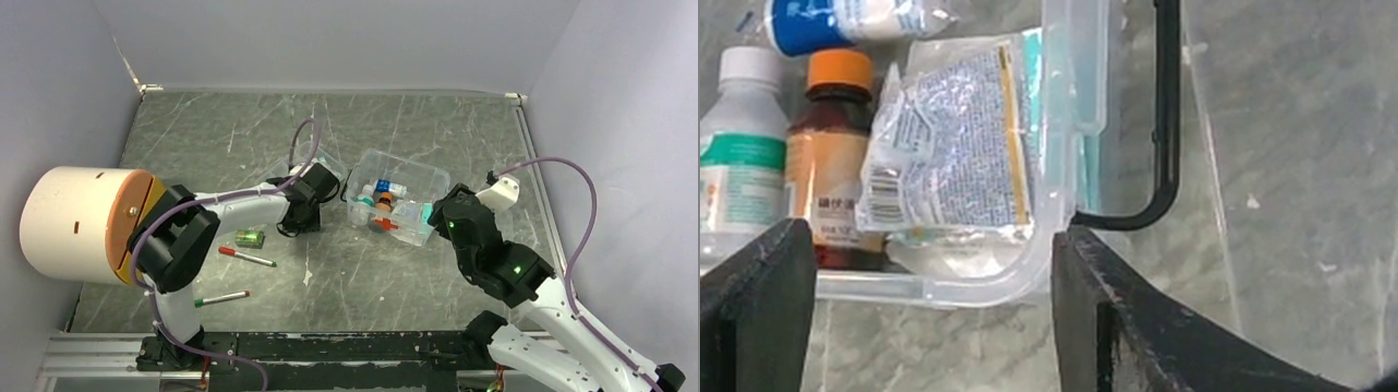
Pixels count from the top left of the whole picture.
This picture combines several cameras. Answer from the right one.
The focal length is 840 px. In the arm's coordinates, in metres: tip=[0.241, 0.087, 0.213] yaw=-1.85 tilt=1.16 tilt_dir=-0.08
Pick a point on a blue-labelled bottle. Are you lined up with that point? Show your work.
Blue-labelled bottle: pixel (854, 3)
Where the gripper would land if it went straight down: (1160, 297)
Gap right in the image ≈ -0.124 m
Gap up in the image ≈ 0.131 m
Image right, in the arm's axes = (cos(yaw), sin(yaw)) = (cos(-1.85), sin(-1.85)) = (-0.276, -0.961)
Image up, in the arm's axes = (-sin(yaw), cos(yaw)) = (0.961, -0.276)
Move = gap right × image right + gap up × image up = -0.124 × (-0.276, -0.961) + 0.131 × (0.961, -0.276) = (0.160, 0.083) m
New position = tip + move = (0.241, 0.087) + (0.160, 0.083) = (0.401, 0.170) m
Length of the move = √(0.160² + 0.083²) = 0.180 m
Lined up (within 0.02 m)? 0.180 ≥ 0.02, so no
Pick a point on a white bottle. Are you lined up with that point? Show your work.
White bottle: pixel (741, 157)
Where the gripper would land if it went straight down: (1160, 297)
Gap right in the image ≈ -0.171 m
Gap up in the image ≈ 0.061 m
Image right, in the arm's axes = (cos(yaw), sin(yaw)) = (cos(-1.85), sin(-1.85)) = (-0.276, -0.961)
Image up, in the arm's axes = (-sin(yaw), cos(yaw)) = (0.961, -0.276)
Move = gap right × image right + gap up × image up = -0.171 × (-0.276, -0.961) + 0.061 × (0.961, -0.276) = (0.106, 0.147) m
New position = tip + move = (0.241, 0.087) + (0.106, 0.147) = (0.347, 0.234) m
Length of the move = √(0.106² + 0.147²) = 0.181 m
Lined up (within 0.02 m)? 0.181 ≥ 0.02, so no
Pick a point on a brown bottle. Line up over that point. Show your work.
Brown bottle: pixel (831, 157)
Where the gripper would land if it went straight down: (1160, 297)
Gap right in the image ≈ -0.125 m
Gap up in the image ≈ 0.058 m
Image right, in the arm's axes = (cos(yaw), sin(yaw)) = (cos(-1.85), sin(-1.85)) = (-0.276, -0.961)
Image up, in the arm's axes = (-sin(yaw), cos(yaw)) = (0.961, -0.276)
Move = gap right × image right + gap up × image up = -0.125 × (-0.276, -0.961) + 0.058 × (0.961, -0.276) = (0.090, 0.104) m
New position = tip + move = (0.241, 0.087) + (0.090, 0.104) = (0.331, 0.191) m
Length of the move = √(0.090² + 0.104²) = 0.138 m
Lined up before moving (within 0.02 m)? 0.138 ≥ 0.02, so no
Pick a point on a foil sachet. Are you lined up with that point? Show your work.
Foil sachet: pixel (954, 142)
Where the gripper would land if it went straight down: (1160, 297)
Gap right in the image ≈ -0.069 m
Gap up in the image ≈ 0.058 m
Image right, in the arm's axes = (cos(yaw), sin(yaw)) = (cos(-1.85), sin(-1.85)) = (-0.276, -0.961)
Image up, in the arm's axes = (-sin(yaw), cos(yaw)) = (0.961, -0.276)
Move = gap right × image right + gap up × image up = -0.069 × (-0.276, -0.961) + 0.058 × (0.961, -0.276) = (0.075, 0.050) m
New position = tip + move = (0.241, 0.087) + (0.075, 0.050) = (0.316, 0.137) m
Length of the move = √(0.075² + 0.050²) = 0.090 m
Lined up (within 0.02 m)? 0.090 ≥ 0.02, so no
